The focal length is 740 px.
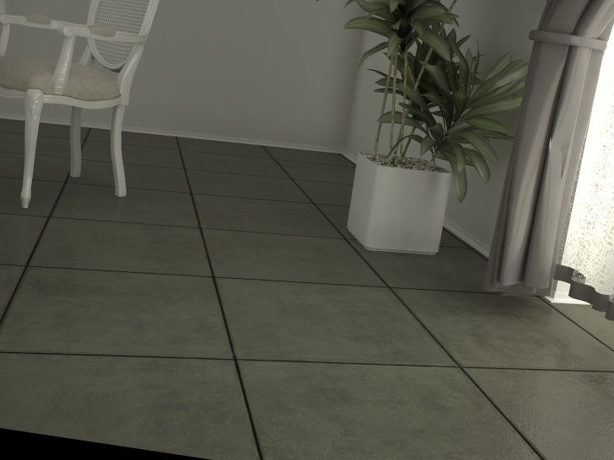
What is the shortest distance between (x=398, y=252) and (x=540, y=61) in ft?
3.48

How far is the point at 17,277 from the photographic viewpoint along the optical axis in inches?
88.6

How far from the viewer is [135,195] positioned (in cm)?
342

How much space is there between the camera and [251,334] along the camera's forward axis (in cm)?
208

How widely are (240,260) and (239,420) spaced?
1.11m

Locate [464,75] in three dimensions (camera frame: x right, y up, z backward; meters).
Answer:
(0.62, 0.60, -2.86)

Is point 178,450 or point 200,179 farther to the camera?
point 200,179

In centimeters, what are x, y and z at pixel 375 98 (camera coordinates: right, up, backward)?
(46, 88, -493)

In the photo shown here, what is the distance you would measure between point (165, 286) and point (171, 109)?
10.1 ft

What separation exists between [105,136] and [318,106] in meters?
1.54

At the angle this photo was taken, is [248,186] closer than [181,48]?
Yes

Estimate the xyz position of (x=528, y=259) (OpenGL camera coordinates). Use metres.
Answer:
(0.73, -0.10, -2.45)

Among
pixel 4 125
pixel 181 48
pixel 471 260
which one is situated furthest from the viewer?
pixel 181 48

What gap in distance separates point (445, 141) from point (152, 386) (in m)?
1.71

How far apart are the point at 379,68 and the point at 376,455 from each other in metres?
3.67

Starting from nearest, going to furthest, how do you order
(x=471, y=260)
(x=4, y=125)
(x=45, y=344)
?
(x=45, y=344), (x=471, y=260), (x=4, y=125)

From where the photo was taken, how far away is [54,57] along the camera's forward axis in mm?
4959

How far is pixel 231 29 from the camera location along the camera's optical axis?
16.9 ft

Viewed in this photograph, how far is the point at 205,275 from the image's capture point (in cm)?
250

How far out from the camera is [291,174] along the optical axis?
4444mm

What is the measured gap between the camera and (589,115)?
246 cm

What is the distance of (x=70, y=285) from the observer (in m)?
2.25

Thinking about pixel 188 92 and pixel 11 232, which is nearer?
pixel 11 232
